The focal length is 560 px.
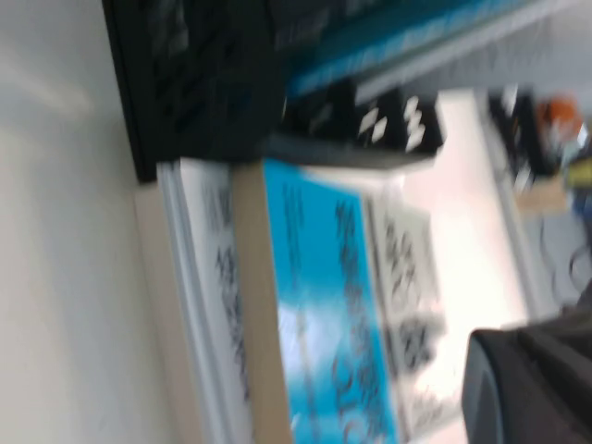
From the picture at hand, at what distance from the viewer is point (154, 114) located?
31.1 centimetres

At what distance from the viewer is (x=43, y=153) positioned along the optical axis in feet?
0.913

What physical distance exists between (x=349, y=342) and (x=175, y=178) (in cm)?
13.8

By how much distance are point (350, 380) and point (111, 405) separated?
0.420 ft

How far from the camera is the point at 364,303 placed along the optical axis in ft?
1.158

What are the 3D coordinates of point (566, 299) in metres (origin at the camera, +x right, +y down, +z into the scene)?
(0.512, 0.131, 1.053)

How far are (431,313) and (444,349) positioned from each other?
3.0cm

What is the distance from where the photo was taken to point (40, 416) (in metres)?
0.239

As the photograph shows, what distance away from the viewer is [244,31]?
0.273 metres

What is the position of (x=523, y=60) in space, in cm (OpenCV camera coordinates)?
(15.3, -11.2, 37.4)

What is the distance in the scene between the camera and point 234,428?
0.877ft

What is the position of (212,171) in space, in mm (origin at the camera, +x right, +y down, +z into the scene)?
(-43, -31, 297)

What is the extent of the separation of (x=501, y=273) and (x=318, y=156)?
610 millimetres

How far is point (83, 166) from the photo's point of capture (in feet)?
0.967

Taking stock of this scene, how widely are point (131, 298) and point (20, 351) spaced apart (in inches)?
2.53

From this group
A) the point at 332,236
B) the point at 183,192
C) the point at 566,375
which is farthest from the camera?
the point at 332,236

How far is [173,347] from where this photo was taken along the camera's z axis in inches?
11.37

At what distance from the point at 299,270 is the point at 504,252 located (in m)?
0.685

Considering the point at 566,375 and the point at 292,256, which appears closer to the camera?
the point at 566,375

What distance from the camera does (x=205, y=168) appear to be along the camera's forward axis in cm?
29.4

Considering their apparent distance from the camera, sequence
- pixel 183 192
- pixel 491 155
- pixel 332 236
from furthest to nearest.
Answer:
1. pixel 491 155
2. pixel 332 236
3. pixel 183 192

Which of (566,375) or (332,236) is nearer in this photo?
(566,375)

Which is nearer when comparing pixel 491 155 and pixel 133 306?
pixel 133 306
